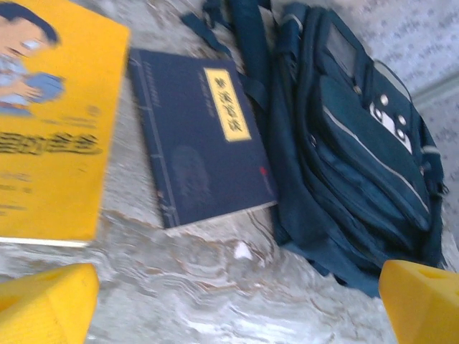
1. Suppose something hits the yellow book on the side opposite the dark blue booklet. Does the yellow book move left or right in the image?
right
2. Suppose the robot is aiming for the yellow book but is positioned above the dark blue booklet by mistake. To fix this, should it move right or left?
left
